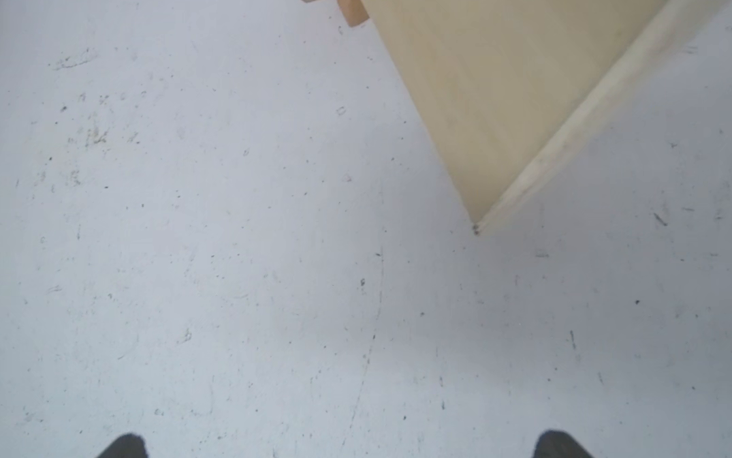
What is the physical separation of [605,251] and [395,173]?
85 mm

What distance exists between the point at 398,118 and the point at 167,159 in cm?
12.9

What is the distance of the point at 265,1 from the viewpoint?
0.789 ft

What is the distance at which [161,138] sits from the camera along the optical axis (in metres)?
0.24

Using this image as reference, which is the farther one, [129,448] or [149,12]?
[149,12]

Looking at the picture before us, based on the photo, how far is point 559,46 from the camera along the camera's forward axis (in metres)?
0.09

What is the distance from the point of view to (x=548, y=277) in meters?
0.19

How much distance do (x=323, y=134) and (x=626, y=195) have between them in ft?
0.42

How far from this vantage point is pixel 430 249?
20.5 centimetres

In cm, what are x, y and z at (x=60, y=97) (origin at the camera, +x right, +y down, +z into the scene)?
(-19.9, -7.9, 26.7)

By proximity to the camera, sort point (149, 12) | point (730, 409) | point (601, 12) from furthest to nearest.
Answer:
point (149, 12)
point (730, 409)
point (601, 12)

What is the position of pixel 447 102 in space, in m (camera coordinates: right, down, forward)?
(0.023, -0.035, 0.135)

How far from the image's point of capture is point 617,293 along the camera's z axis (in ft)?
0.61

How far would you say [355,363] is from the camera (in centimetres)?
20.5

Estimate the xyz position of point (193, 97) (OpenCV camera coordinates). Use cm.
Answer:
(-9.8, -7.0, 24.3)

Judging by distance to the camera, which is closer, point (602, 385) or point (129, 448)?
point (129, 448)

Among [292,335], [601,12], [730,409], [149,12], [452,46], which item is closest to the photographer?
[601,12]

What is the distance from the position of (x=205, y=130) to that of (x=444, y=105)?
15.1 cm

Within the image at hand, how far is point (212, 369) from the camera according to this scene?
0.22m

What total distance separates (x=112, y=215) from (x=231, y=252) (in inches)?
3.21

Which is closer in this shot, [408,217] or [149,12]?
[408,217]

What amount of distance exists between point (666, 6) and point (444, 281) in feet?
0.46

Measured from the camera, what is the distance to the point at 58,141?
26.2cm
